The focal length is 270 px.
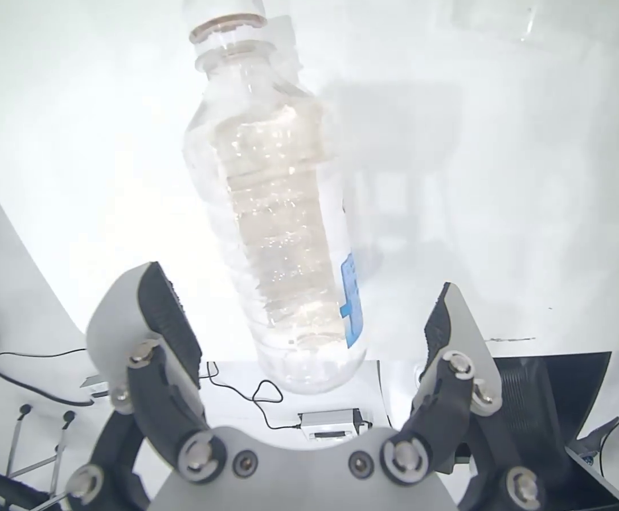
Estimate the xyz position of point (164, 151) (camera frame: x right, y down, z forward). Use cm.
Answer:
(-8.5, -6.1, 15.9)

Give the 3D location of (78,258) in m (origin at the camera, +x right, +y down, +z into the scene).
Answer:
(-0.179, 0.002, 0.201)

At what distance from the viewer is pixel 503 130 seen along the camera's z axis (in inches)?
5.33

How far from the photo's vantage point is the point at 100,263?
0.200 m

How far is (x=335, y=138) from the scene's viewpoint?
0.147m

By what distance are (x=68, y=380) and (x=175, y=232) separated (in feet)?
5.423

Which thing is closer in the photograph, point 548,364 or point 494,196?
point 494,196

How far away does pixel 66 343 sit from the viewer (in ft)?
3.631

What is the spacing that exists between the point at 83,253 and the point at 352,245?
0.201 meters

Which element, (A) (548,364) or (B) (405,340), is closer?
(B) (405,340)

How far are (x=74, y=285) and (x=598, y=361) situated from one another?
88.8 centimetres

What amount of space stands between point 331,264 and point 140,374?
82mm

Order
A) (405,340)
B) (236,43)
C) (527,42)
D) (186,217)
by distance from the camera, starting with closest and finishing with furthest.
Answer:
(236,43)
(527,42)
(186,217)
(405,340)

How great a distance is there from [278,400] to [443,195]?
120.3cm

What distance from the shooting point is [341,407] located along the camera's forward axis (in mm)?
1163

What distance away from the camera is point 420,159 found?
0.146 metres

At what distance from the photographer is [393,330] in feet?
0.651

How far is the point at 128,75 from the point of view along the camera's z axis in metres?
0.143

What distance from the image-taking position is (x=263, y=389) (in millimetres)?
1115

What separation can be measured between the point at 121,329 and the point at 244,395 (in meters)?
1.218

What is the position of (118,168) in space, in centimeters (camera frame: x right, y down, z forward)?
(-11.9, -5.4, 16.6)

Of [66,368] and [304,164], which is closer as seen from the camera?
[304,164]

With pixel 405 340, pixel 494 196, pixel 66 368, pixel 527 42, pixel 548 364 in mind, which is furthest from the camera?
pixel 66 368
